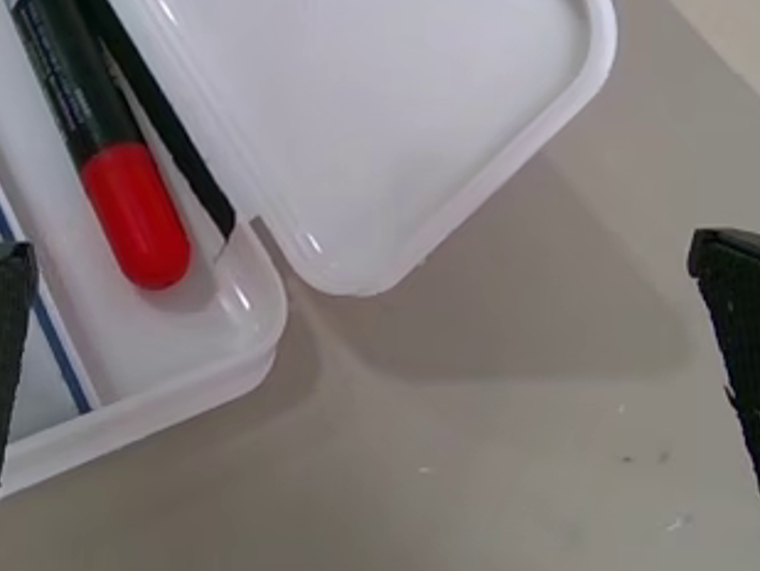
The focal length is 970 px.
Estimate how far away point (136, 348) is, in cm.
21.6
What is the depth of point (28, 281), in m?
0.10
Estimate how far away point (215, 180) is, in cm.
23.5
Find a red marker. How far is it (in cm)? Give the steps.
Pixel: (119, 173)
Endpoints: (53, 106), (112, 81)
Apparent size = √((112 - 53)² + (106 - 81)²) = 64 px
Actual size ≈ 1.6 cm
Depth = focal length · actual size / apparent size = 970 · 1.6 / 64 = 24.2 cm
